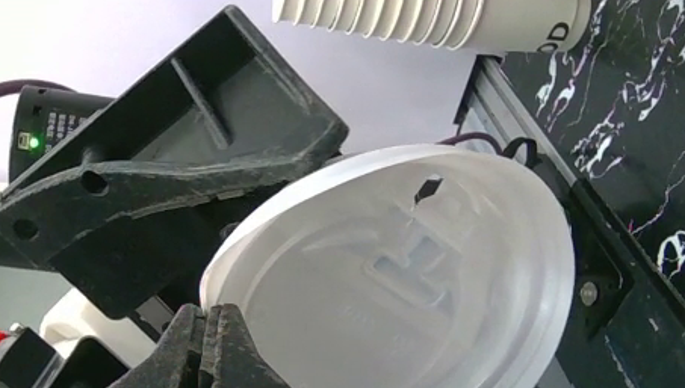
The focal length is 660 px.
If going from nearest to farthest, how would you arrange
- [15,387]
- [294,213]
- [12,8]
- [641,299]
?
[294,213], [15,387], [641,299], [12,8]

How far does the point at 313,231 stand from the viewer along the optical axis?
0.150 metres

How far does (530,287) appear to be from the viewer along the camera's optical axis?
0.535 ft

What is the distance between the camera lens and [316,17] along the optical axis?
0.604 metres

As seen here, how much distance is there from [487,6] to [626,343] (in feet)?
1.004

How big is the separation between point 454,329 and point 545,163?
54.4 cm

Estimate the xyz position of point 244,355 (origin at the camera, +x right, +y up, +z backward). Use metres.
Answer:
(-0.016, -0.026, -0.104)

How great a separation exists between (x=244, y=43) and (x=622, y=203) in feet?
1.464

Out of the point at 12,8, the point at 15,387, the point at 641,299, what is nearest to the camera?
the point at 15,387

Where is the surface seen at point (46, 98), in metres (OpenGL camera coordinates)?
(-0.128, 0.042, -0.270)

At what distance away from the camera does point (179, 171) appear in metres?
0.166

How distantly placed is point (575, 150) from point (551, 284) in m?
0.507

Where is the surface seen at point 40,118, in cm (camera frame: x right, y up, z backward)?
(-12.8, 3.3, -26.5)

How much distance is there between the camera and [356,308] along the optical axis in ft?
0.529

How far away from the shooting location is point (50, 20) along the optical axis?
2.513 feet

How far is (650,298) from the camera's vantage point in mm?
514

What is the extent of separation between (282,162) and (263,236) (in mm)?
18

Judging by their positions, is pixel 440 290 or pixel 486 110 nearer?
pixel 440 290

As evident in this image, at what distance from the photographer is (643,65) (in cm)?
56.1

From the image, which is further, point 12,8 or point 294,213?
point 12,8

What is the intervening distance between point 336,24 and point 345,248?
1.603 ft

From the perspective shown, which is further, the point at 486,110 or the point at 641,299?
the point at 486,110

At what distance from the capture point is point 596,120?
612 mm
